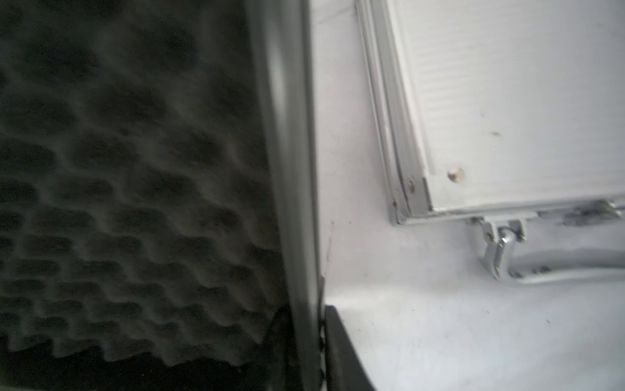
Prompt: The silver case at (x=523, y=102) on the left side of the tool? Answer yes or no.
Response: No

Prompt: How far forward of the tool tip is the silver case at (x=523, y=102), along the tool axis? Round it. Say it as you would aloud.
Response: Five centimetres

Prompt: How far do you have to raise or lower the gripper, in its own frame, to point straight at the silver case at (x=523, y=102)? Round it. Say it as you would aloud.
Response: Up eight centimetres

